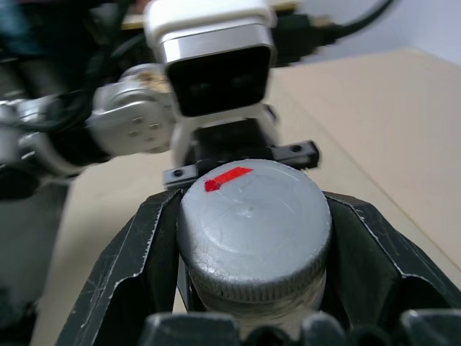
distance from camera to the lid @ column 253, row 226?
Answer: Around 0.081 metres.
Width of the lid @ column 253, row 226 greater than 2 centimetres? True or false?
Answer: True.
